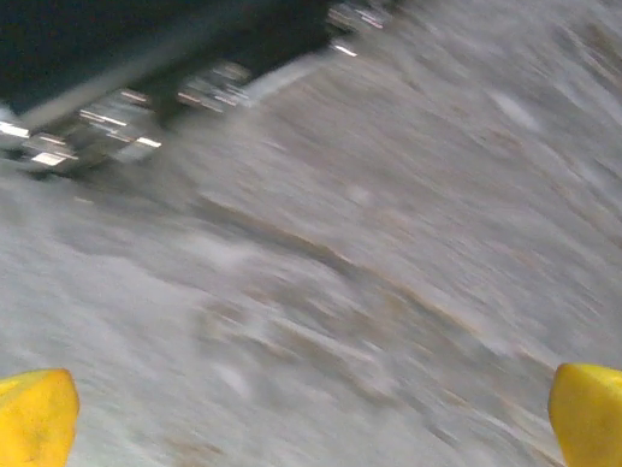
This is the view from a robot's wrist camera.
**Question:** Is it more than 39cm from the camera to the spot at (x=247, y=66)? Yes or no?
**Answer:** no

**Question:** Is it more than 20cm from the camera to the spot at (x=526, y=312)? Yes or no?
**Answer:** yes

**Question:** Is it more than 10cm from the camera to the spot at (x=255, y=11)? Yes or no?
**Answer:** yes

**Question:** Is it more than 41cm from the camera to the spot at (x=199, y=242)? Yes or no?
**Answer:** no

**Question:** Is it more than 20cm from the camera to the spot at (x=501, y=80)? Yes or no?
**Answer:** yes

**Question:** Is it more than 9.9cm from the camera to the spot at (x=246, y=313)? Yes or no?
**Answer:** yes

